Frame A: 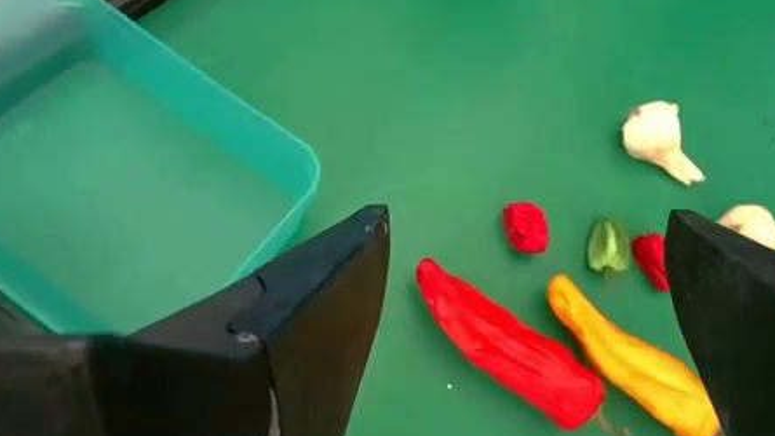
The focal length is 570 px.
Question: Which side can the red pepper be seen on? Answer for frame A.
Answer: Right

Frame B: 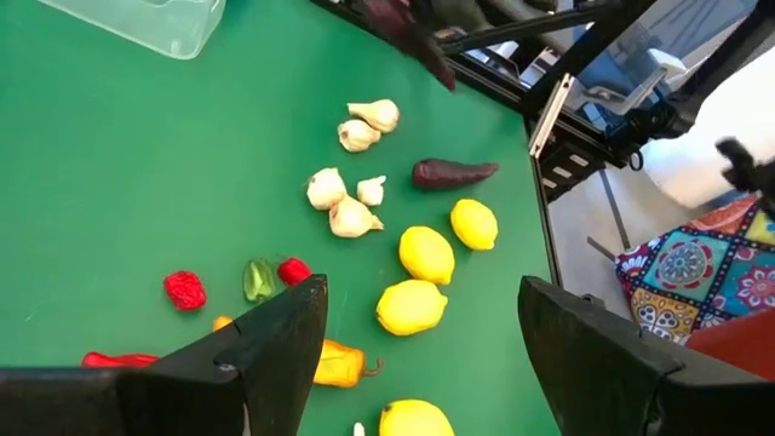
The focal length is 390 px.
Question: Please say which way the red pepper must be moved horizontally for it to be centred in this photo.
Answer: Right

